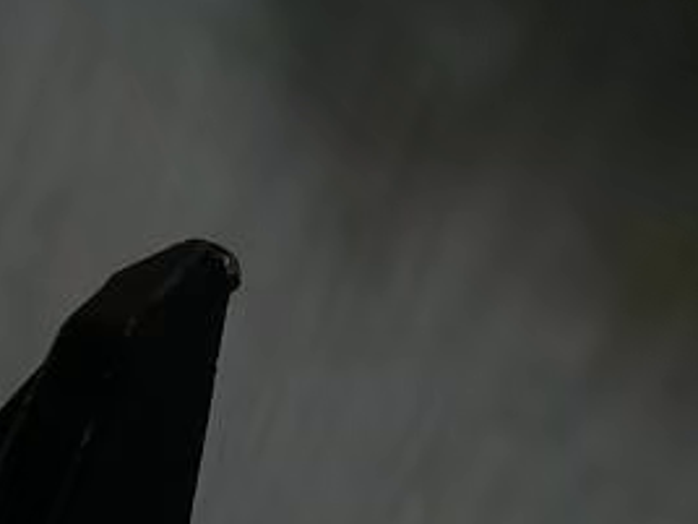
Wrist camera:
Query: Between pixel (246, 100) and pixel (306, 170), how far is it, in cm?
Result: around 4.6 centimetres
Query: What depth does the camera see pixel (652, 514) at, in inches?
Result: around 19.9 inches
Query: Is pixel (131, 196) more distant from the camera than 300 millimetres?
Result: yep
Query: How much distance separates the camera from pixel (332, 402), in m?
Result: around 0.540 metres
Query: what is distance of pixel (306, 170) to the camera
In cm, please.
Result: around 52.9 centimetres
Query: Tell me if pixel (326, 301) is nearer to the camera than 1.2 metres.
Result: yep
